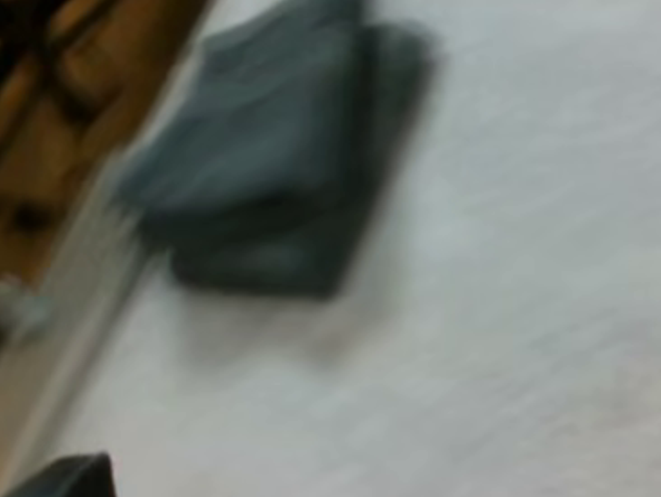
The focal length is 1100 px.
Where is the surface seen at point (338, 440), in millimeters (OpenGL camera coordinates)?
(4, -90, -512)

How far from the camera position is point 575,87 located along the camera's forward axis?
19.78 inches

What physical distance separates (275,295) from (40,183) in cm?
168.9

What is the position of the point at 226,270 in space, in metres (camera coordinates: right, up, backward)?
(-0.052, -0.011, -0.554)

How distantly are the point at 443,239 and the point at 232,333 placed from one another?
138 mm

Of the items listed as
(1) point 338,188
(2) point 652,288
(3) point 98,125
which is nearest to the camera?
(2) point 652,288

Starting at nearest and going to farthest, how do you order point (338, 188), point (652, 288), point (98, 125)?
point (652, 288) < point (338, 188) < point (98, 125)

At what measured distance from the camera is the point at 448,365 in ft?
1.60

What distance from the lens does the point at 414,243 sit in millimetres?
530

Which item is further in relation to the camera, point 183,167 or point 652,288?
point 183,167

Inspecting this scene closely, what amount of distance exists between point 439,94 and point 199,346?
188 millimetres

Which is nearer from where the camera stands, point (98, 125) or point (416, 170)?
point (416, 170)

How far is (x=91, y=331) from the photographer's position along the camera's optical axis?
67.4 cm

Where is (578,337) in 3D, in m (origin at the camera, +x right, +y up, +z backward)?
(0.103, -0.037, -0.448)

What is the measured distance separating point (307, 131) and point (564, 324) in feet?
0.50

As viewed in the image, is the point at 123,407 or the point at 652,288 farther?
the point at 123,407

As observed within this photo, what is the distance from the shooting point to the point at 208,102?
0.58 m

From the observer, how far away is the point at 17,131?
2.31 meters

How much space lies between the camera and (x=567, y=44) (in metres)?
0.52

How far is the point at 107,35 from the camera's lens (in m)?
2.18

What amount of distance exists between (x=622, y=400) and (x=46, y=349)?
1.302 ft

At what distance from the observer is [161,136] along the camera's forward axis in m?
0.59

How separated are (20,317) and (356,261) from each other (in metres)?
0.27
